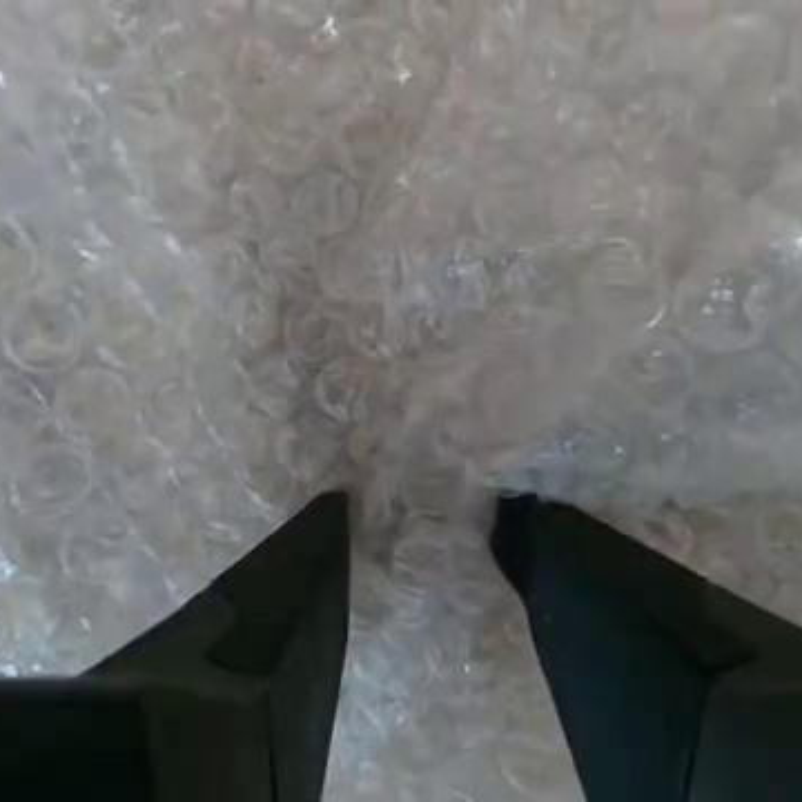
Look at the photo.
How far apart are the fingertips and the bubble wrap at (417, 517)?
0.8 cm

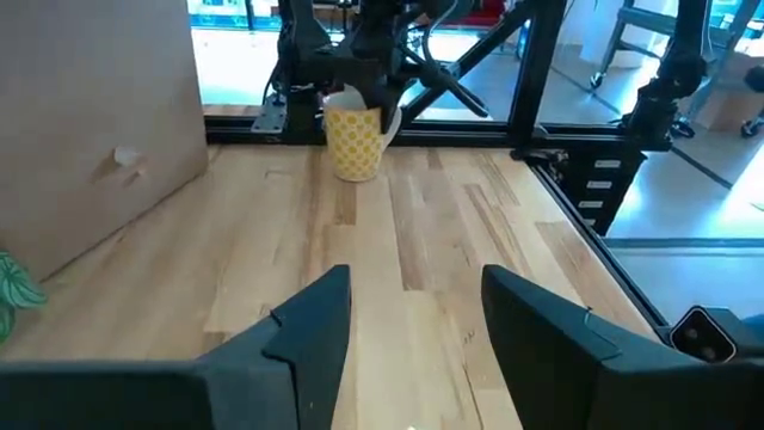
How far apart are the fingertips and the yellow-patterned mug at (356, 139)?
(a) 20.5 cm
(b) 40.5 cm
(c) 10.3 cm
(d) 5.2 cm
b

